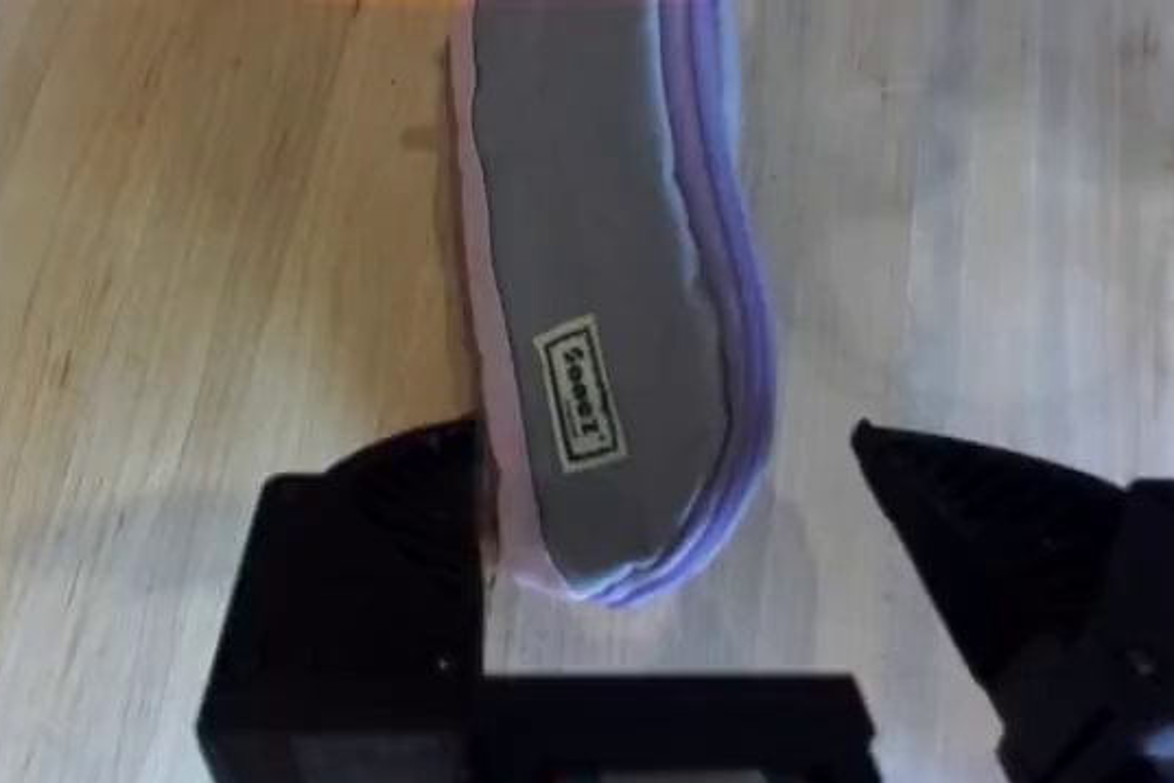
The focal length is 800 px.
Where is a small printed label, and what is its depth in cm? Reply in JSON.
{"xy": [591, 438], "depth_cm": 21.1}
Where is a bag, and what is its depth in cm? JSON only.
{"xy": [615, 276], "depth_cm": 20.4}
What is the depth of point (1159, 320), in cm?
32.8
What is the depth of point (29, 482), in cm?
24.5
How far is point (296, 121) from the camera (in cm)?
28.5
